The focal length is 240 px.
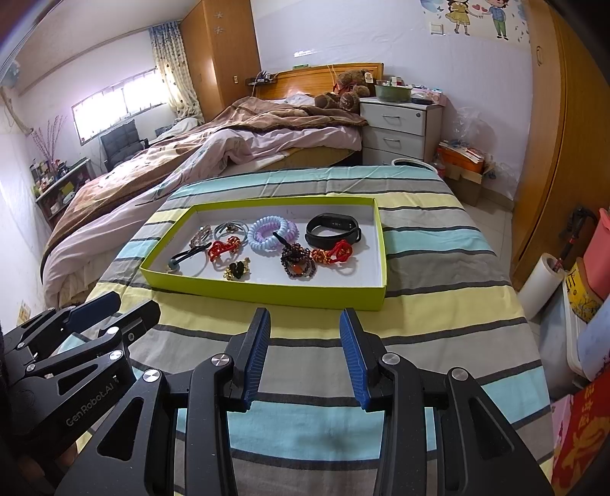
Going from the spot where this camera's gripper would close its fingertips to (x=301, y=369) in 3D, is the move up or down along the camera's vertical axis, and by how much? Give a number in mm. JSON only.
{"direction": "down", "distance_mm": 54}

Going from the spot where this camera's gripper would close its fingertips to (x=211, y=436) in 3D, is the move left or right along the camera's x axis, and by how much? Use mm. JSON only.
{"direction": "left", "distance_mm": 25}

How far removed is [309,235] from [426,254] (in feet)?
0.46

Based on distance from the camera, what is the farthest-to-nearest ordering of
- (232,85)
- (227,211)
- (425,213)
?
(232,85) > (227,211) > (425,213)

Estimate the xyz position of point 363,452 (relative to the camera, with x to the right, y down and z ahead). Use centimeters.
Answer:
(4.1, 13.3, 11.4)

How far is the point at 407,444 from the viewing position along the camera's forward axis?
0.04 meters

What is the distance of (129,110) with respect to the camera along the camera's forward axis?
5.878 feet

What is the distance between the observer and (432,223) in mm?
287

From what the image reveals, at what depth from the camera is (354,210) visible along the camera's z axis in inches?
11.82

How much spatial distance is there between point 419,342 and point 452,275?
0.09m

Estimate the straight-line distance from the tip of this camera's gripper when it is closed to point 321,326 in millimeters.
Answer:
77

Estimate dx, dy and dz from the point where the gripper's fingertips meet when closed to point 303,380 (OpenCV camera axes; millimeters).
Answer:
(-1, 60, 34)

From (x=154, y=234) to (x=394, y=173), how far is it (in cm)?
45.5

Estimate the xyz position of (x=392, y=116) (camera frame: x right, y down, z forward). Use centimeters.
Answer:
(47.1, -74.0, 102.0)

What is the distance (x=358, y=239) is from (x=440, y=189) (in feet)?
0.72

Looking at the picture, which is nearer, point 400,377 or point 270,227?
point 400,377

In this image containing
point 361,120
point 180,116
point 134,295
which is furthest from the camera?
point 180,116

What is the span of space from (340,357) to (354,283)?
0.262 feet

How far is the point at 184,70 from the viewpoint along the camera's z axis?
1.87 meters

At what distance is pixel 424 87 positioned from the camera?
1.08 meters

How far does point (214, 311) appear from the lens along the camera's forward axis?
22.4 centimetres

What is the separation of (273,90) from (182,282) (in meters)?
2.40

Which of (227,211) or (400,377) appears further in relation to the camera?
(227,211)

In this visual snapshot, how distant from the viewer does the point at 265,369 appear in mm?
175

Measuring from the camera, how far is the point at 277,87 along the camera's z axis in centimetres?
186.9

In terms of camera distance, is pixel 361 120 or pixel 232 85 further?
pixel 232 85

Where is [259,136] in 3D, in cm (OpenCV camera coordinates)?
(-19.8, -54.3, 95.7)
